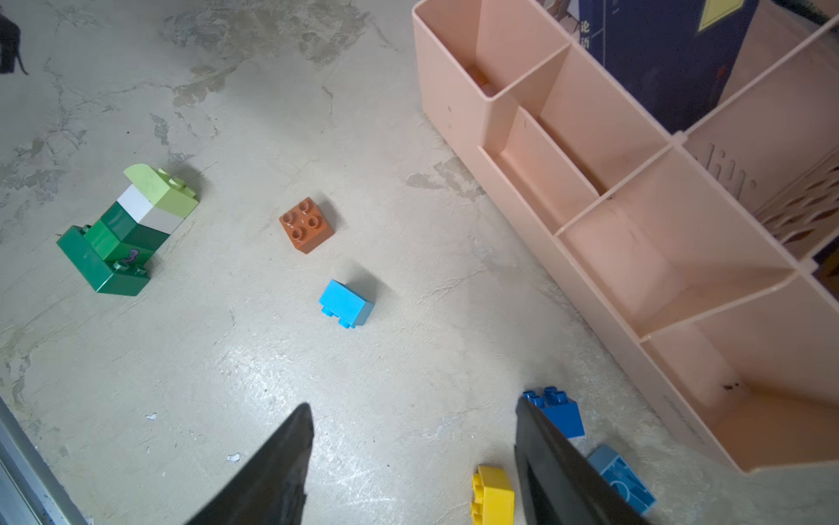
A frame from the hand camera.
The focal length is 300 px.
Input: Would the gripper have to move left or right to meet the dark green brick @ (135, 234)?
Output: left
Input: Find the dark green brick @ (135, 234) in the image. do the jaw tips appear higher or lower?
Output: lower
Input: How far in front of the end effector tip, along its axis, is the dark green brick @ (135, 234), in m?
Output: roughly 0.168m
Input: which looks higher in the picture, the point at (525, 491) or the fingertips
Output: the fingertips
